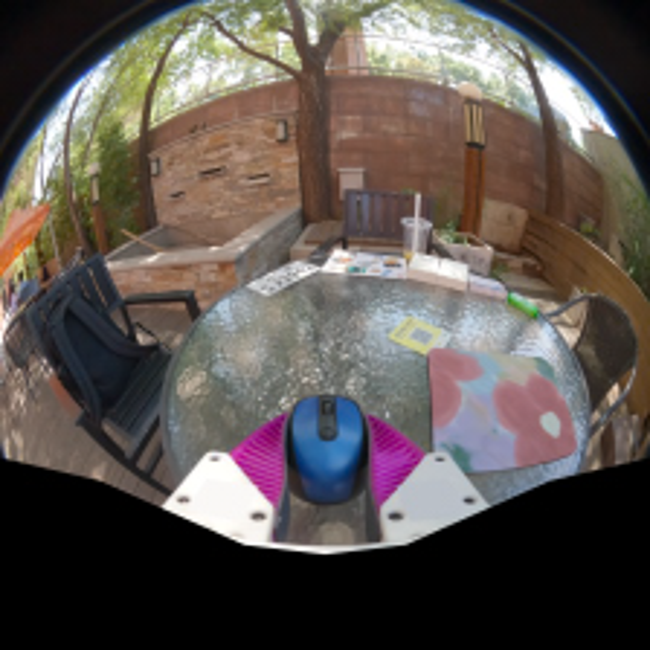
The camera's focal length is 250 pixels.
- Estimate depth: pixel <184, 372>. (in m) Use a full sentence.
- Seen from the camera, pixel <184, 372> lies at a depth of 0.349 m.
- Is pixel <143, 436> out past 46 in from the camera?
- no
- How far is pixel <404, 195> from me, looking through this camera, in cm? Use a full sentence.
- In this image, the depth of pixel <404, 195> is roughly 115.6 cm.
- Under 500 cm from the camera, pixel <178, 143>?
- yes
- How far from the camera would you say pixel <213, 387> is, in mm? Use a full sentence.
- Pixel <213, 387> sits 328 mm from the camera.
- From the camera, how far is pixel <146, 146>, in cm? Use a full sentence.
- The camera is separated from pixel <146, 146> by 261.5 cm.
